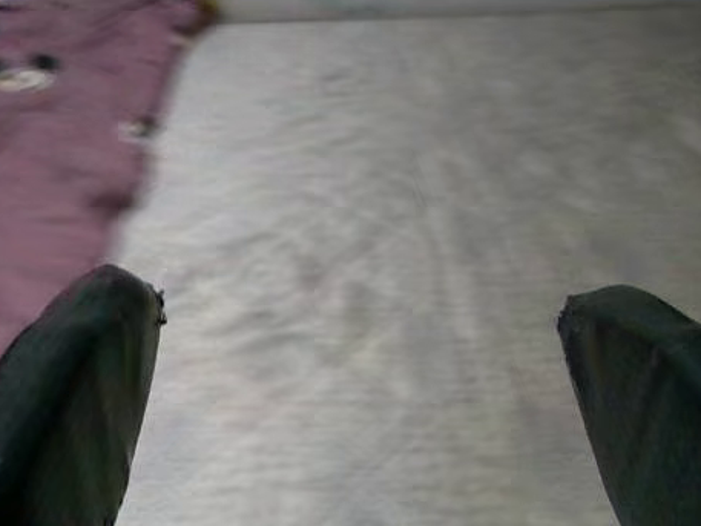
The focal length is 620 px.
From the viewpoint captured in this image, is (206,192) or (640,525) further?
(206,192)

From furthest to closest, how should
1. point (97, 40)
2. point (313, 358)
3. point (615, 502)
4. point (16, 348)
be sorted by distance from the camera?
point (97, 40) > point (313, 358) > point (615, 502) > point (16, 348)

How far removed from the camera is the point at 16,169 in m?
0.779

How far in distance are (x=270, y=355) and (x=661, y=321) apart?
49.0cm

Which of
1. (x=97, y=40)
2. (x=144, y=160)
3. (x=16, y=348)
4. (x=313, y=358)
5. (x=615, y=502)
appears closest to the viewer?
(x=16, y=348)

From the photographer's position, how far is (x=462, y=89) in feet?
3.327

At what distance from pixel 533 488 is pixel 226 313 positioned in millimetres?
310

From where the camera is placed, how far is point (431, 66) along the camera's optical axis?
109.3 cm

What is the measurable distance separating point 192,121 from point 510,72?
53.0 centimetres

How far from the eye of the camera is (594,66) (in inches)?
42.81

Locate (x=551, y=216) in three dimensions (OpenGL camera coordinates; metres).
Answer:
(0.229, 0.052, -0.732)

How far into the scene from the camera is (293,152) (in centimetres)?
85.0

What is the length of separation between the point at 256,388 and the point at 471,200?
0.369 m

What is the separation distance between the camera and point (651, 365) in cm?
8.0

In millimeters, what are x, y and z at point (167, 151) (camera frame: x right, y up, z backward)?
(-252, 154, -855)

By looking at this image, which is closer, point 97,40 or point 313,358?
point 313,358

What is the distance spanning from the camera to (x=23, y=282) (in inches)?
23.17

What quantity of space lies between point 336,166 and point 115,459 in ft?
2.473

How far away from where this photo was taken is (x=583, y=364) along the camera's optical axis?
0.328ft

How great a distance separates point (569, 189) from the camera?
0.779 metres

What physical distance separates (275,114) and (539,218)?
0.425 meters

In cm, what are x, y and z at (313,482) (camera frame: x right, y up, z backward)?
(-2.7, -16.1, -45.4)
